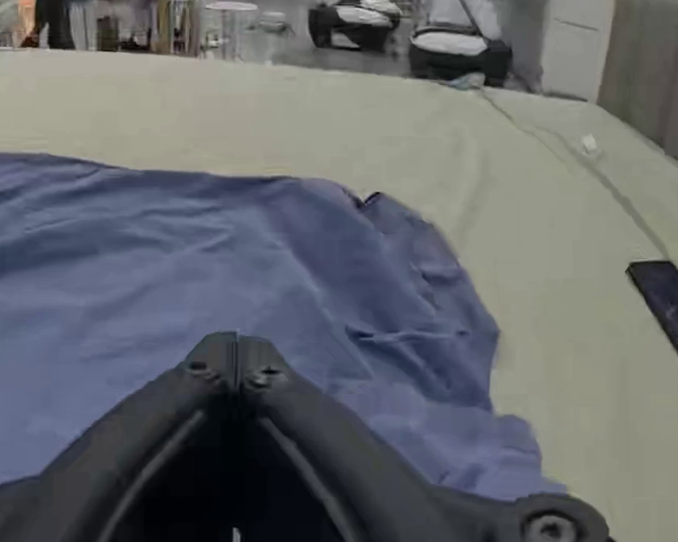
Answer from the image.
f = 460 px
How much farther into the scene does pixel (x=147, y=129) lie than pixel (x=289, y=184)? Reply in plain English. Relative to the camera, pixel (x=147, y=129) is deeper than pixel (x=289, y=184) by 0.148 meters.
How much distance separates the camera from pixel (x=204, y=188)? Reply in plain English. The camera sees pixel (x=204, y=188) at a depth of 0.506 meters.
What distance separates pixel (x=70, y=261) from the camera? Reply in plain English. The distance between the lens and pixel (x=70, y=261) is 0.374 meters.
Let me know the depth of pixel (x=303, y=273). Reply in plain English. The z-distance from the camera to pixel (x=303, y=273) is 0.396 meters.
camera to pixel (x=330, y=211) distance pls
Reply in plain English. Measured from the camera, pixel (x=330, y=211) is 0.459 meters away.
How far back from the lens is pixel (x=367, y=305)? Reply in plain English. The camera is separated from pixel (x=367, y=305) by 0.383 meters.
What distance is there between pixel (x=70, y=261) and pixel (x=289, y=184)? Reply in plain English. As the crow flies, pixel (x=70, y=261) to pixel (x=289, y=184) is 0.246 meters.
